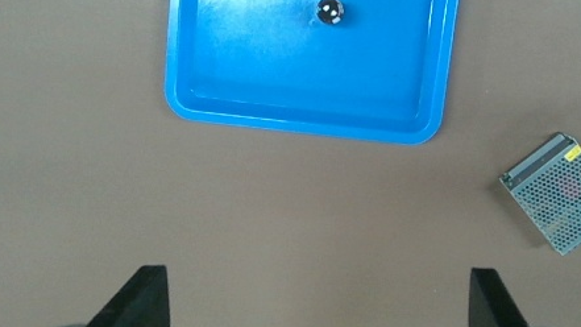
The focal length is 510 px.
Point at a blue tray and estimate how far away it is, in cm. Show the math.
Location: (254, 58)
Opposite edges: (170, 3), (452, 34)
Span in the image = √((452 - 170)² + (34 - 3)²) = 284 px
True span ≈ 33.2 cm
Depth = focal length · true span / span in the image = 510 · 33.2 / 284 = 59.6 cm
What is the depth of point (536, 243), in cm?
67.1
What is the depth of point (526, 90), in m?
0.641
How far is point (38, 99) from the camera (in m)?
0.639
